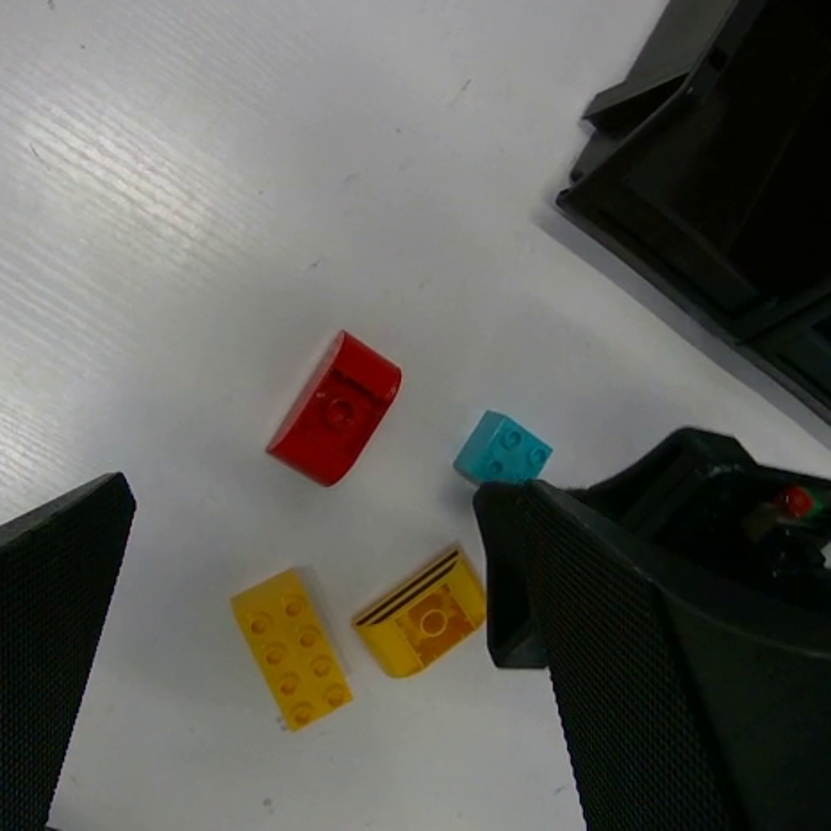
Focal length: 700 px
Relative to the gripper, how far over to the left or right is the yellow studded lego at (282, 626)? Roughly is fine. 23 millimeters left to line up with the yellow studded lego at (282, 626).
please estimate depth for the red lego at (329, 425)
Roughly is fine. I'd estimate 293 millimeters.
